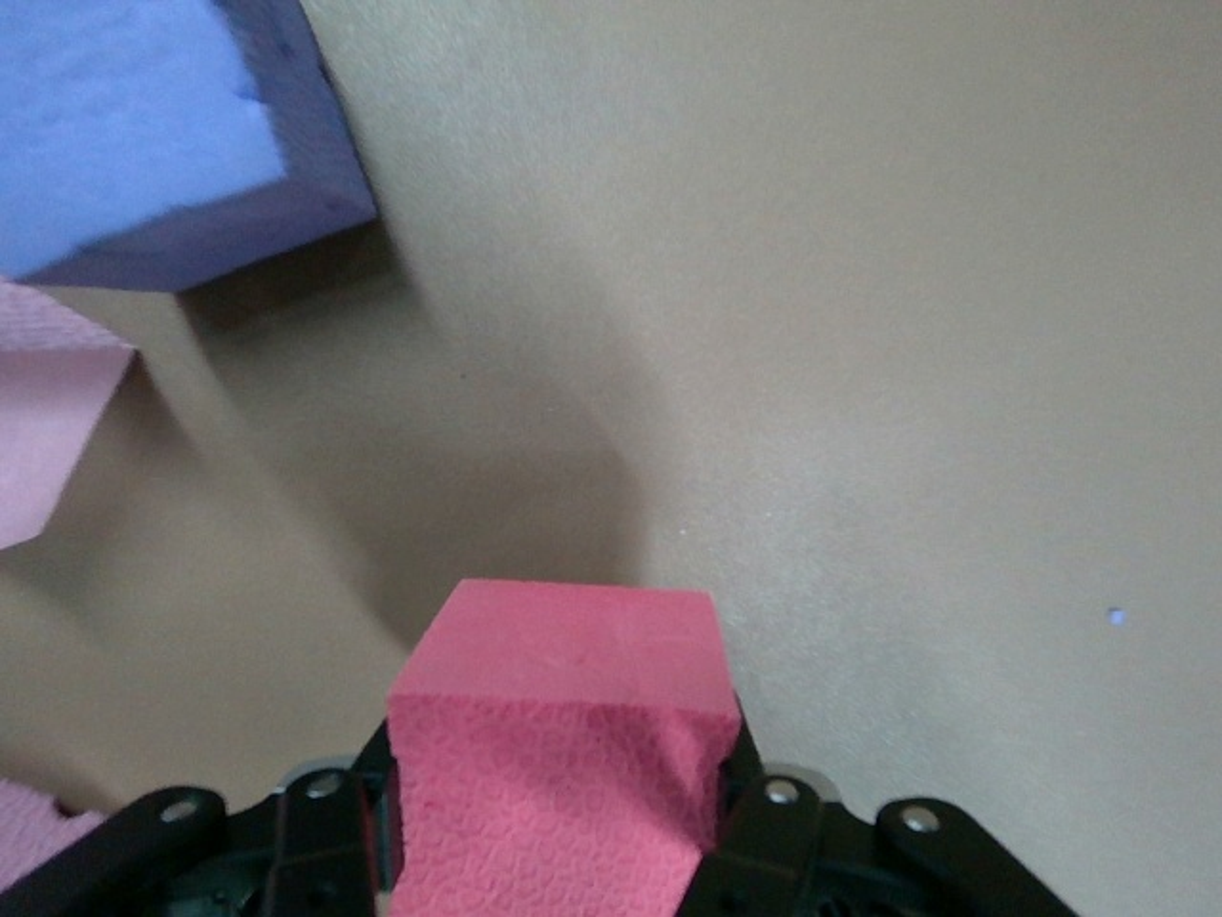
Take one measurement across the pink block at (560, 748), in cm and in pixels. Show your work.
True span ≈ 5.8 cm
Edges: (394, 748), (730, 748)
Apparent span = 730 − 394 = 336 px
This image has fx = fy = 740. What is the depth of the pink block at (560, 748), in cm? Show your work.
Distance from the camera = focal length × true span / apparent span = 740 × 5.8 / 336 = 12.8 cm
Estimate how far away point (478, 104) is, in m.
0.19
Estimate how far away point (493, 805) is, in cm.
12.6
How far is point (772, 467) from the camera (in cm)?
21.2
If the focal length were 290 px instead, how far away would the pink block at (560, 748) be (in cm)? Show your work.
Distance from the camera = focal length × true span / apparent span = 290 × 5.8 / 336 = 5.0 cm
